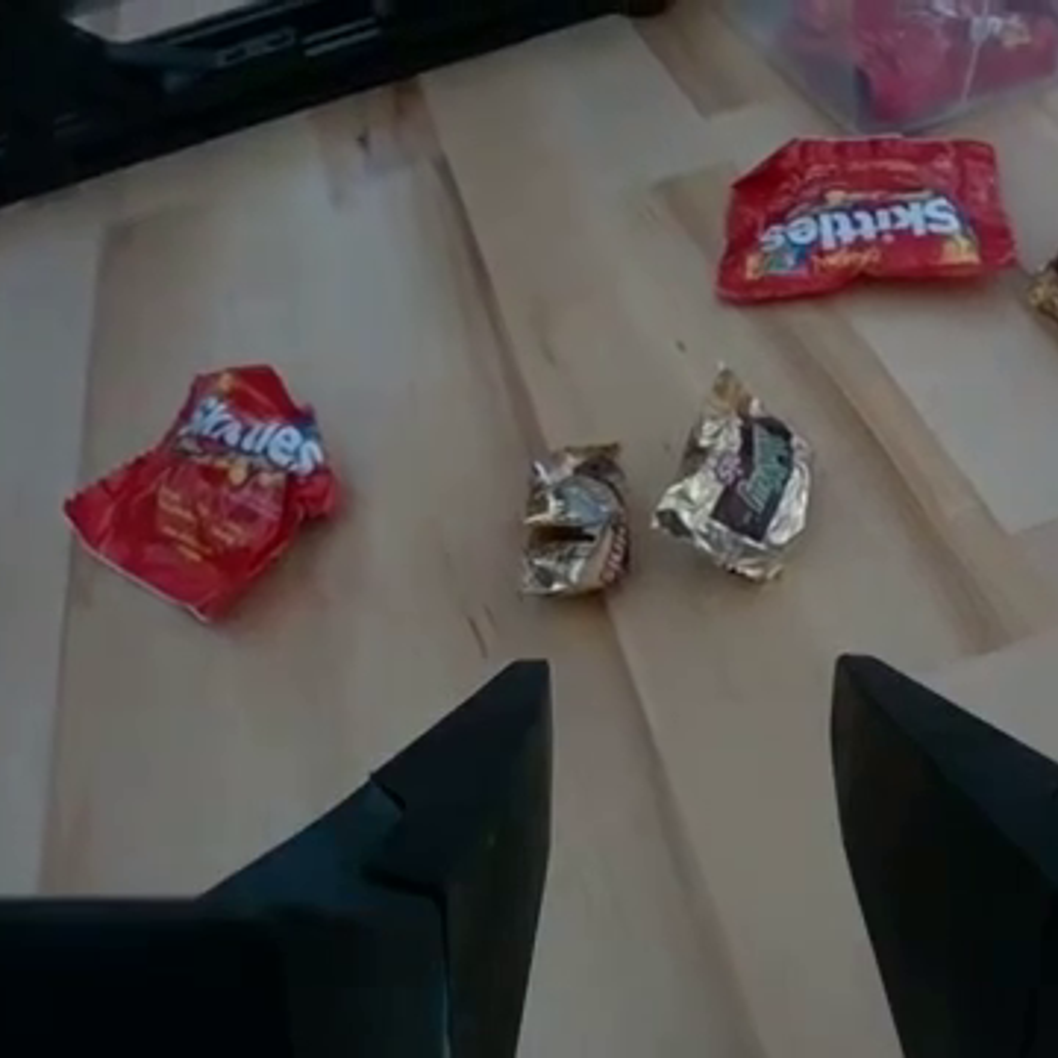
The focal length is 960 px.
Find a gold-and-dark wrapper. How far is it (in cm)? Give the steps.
Pixel: (730, 509)
Edge pixels: (687, 450), (805, 509)
Span in the image = sqrt((805 - 687)^2 + (509 - 450)^2) = 132 px
Real span ≈ 3.0 cm
Depth = focal length * real span / span in the image = 960 * 3.0 / 132 = 21.8 cm
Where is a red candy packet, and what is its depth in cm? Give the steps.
Pixel: (189, 518)
Edge pixels: (130, 574), (306, 406)
Span in the image = sqrt((306 - 130)^2 + (574 - 406)^2) = 243 px
Real span ≈ 6.5 cm
Depth = focal length * real span / span in the image = 960 * 6.5 / 243 = 25.7 cm
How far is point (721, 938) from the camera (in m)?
0.177
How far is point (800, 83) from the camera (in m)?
0.351
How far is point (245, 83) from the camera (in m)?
0.395
